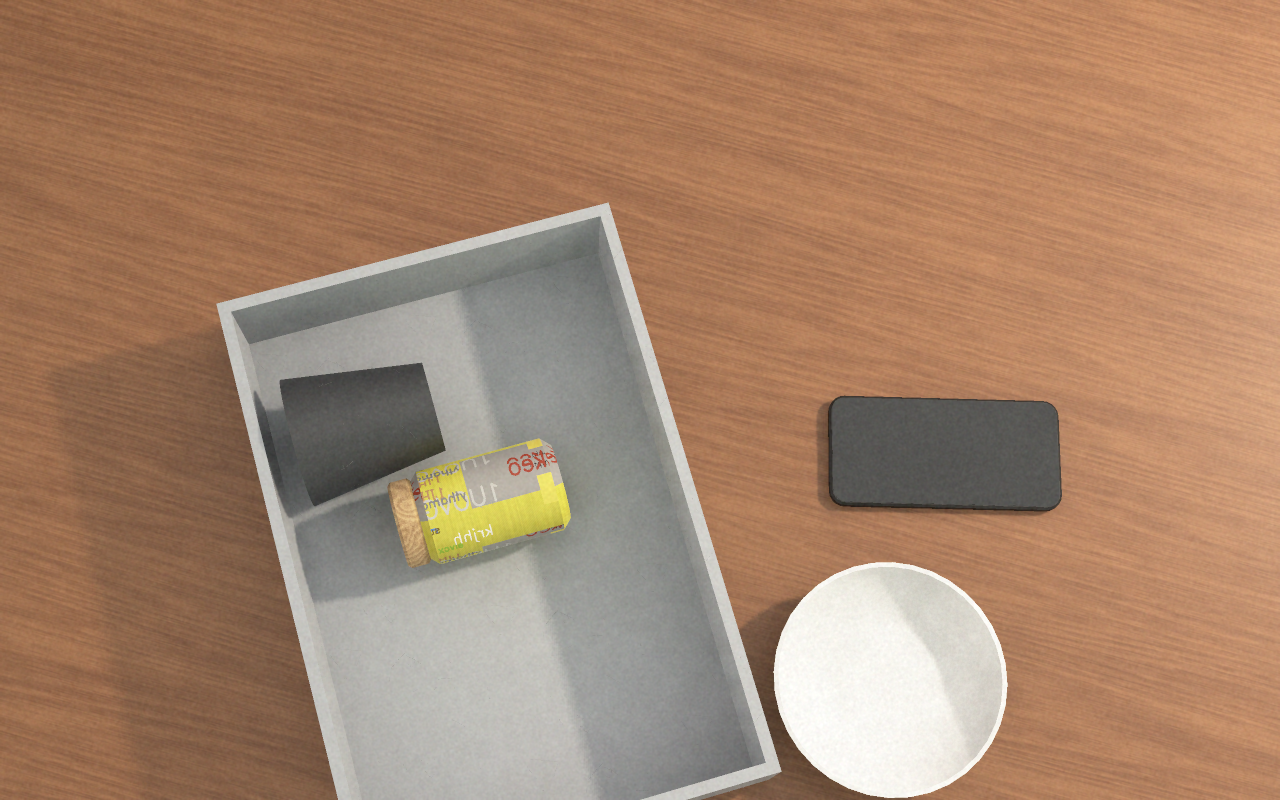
- depth of the bowl located at (x=890, y=680): 123 centimetres
- the jar located at (x=480, y=503) to the cup located at (x=359, y=426) dist: 9 centimetres
- the jar located at (x=480, y=503) z-depth: 119 centimetres
- point (x=240, y=778) camera range: 120 centimetres
